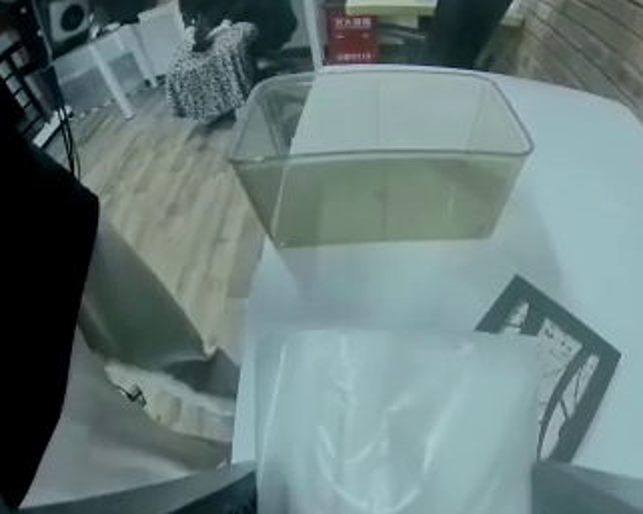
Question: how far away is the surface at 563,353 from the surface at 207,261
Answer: Approximately 1.358 meters.

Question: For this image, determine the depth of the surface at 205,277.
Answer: Close to 1.304 meters.

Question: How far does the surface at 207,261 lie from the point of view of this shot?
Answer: I'd estimate 1.352 meters.

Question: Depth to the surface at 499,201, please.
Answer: Approximately 0.214 meters.

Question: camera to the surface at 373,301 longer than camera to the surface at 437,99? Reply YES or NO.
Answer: NO

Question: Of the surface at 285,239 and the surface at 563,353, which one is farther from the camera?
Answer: My answer is the surface at 285,239.

